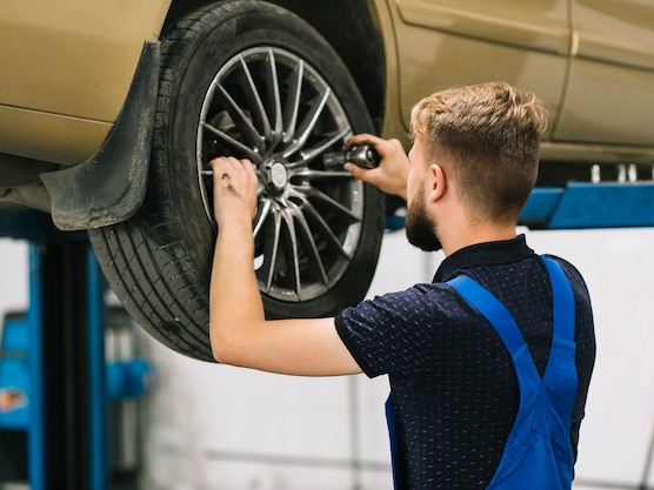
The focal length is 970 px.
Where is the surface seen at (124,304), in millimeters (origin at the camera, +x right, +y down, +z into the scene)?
(-398, 118, 1897)

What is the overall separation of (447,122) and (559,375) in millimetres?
430

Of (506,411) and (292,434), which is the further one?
(292,434)

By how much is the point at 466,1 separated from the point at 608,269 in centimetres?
323

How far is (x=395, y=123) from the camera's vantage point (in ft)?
7.36

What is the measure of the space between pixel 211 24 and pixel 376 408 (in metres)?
4.38

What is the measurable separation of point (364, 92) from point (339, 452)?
411 centimetres

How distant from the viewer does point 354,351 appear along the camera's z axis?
1.47 meters

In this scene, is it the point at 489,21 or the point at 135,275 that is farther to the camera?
the point at 489,21

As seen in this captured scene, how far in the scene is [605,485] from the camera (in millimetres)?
5357

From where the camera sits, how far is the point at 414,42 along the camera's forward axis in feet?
7.28

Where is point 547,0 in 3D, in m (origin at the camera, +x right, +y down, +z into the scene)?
(0.56, -0.63, 2.49)

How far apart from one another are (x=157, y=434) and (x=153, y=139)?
209 inches

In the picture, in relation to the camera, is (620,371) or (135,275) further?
(620,371)

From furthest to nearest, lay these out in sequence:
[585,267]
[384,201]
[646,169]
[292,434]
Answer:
[292,434], [585,267], [646,169], [384,201]

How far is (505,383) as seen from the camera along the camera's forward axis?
1.46m

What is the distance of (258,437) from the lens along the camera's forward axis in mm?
6349

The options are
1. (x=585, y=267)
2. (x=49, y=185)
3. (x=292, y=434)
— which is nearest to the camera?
(x=49, y=185)

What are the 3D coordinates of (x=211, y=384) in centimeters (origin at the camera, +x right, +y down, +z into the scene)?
(-78, 94, 650)

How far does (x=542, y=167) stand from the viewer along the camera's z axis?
3072 mm

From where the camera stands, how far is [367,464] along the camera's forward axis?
6.00 m

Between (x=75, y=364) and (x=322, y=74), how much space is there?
2.70m

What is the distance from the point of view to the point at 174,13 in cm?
203
